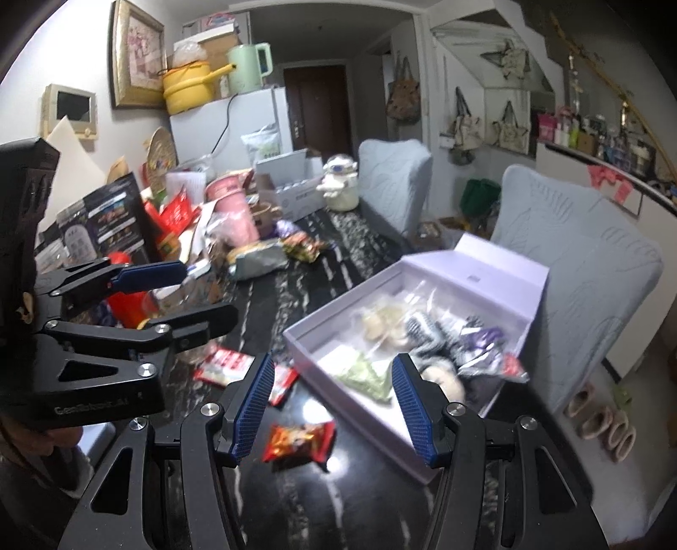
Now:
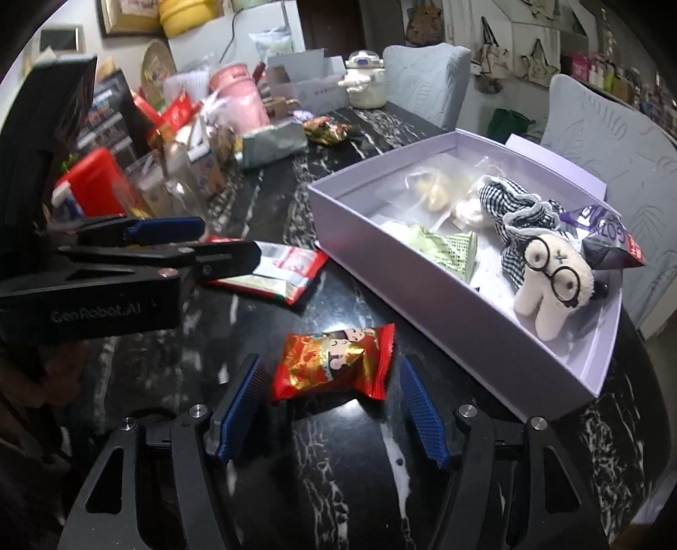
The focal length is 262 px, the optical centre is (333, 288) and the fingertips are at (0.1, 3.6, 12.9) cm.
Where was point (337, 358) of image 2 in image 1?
[299, 440]
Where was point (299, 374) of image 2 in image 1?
[279, 447]
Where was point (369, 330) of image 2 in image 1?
[318, 425]
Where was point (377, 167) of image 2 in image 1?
[333, 308]
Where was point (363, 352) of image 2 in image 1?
[313, 437]
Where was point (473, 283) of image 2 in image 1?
[393, 393]
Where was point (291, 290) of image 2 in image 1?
[274, 396]
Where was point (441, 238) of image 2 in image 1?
[371, 363]
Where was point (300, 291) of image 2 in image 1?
[280, 397]
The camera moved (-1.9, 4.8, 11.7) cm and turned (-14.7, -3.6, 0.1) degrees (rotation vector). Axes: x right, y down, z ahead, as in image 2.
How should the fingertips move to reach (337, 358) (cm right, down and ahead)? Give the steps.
In image 1: (299, 440)
Lens distortion: too large to triangulate
Depth by eye ≈ 12.3 cm
Right of the camera = (x − centre x) × depth ÷ focal length = (337 − 333) × 12.3 ÷ 262 = 0.2 cm
Down from the camera = (y − centre y) × depth ÷ focal length = (358 − 288) × 12.3 ÷ 262 = 3.3 cm
From the fingertips = (right, down, depth) − fingertips = (0.2, 3.3, 12.3) − (0.1, 3.6, 12.9) = (0.1, -0.3, -0.6) cm
Between the fingers? yes
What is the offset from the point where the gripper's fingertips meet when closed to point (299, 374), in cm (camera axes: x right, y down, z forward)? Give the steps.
In image 1: (279, 447)
Lens distortion: too large to triangulate
Depth by eye ≈ 12.5 cm
Right of the camera ≈ -1.7 cm
Down from the camera ≈ 4.3 cm
From the fingertips = (right, down, depth) − fingertips = (-1.7, 4.3, 12.5) − (0.1, 3.6, 12.9) = (-1.8, 0.7, -0.4) cm
Between the fingers? yes
